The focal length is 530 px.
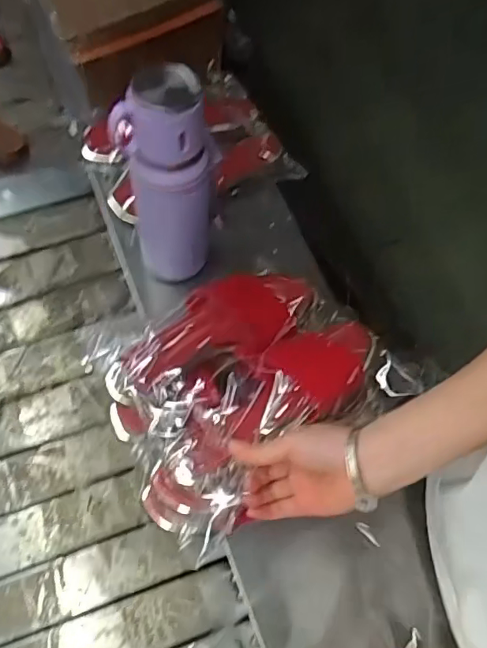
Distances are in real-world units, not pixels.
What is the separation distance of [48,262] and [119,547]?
0.397 m

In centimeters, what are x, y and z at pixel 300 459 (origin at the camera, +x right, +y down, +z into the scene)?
(4.4, 11.1, 40.4)

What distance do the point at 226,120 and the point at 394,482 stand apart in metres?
0.599

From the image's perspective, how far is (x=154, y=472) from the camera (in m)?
0.487

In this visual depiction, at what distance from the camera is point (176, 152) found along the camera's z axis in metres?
0.528

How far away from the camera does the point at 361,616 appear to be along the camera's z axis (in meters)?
0.501

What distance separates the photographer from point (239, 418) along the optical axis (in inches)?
18.26

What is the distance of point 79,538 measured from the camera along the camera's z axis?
54.1 centimetres

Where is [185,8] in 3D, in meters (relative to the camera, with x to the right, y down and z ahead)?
(-0.076, -0.373, 0.740)

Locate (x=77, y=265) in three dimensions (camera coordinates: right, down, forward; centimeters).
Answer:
(-22.7, -6.9, 73.0)

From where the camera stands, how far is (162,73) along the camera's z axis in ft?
1.688

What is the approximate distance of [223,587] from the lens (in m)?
0.521

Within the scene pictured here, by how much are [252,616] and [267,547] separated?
7.1 cm

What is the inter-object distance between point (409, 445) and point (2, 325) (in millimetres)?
532

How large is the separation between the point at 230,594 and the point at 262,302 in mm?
312

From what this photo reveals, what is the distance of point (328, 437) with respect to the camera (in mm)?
401

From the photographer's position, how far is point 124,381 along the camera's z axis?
48.6 cm

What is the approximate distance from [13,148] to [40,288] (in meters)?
0.241
